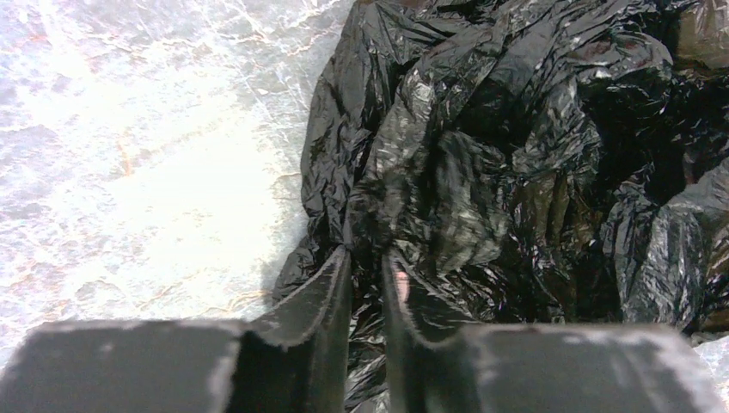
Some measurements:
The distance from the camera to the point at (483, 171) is 130 mm.
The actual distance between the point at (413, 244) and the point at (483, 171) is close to 36 mm.
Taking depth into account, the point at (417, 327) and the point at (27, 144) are 191 mm apart.
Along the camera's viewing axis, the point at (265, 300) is 195 mm out.
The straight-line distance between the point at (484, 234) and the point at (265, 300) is 121 mm.
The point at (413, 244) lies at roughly 135 mm from the camera.
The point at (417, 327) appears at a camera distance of 73 mm.
